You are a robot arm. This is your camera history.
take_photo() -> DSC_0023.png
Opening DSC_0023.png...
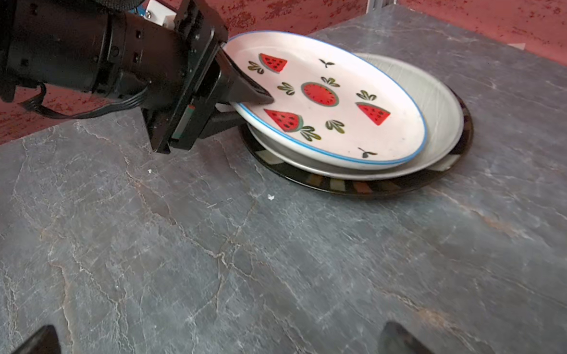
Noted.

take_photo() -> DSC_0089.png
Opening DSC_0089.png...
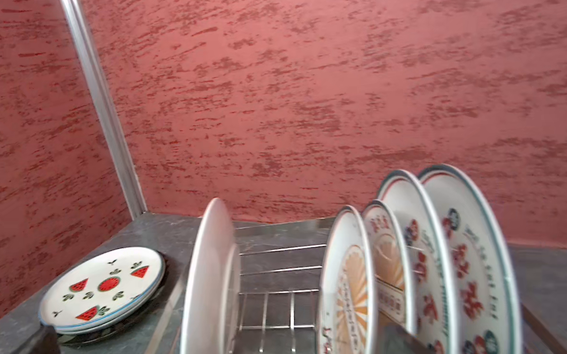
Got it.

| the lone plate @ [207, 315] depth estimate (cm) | 25.6 |
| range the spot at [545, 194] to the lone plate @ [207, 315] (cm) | 49.3 |
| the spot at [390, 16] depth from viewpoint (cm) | 49.2 |
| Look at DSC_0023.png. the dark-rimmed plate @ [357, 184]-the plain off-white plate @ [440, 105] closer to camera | dark-rimmed plate |
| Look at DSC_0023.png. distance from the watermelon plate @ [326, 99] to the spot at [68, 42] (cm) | 23.8 |
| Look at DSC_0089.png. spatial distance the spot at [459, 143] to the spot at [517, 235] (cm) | 15.3 |
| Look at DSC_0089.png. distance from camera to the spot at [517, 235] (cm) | 56.3 |
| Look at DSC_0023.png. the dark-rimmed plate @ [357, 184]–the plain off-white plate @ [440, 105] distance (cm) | 12.6 |
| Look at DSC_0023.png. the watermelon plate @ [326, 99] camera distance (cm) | 33.4 |
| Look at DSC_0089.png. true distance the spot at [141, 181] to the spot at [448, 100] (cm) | 72.1 |
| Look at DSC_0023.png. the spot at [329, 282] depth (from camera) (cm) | 26.0 |
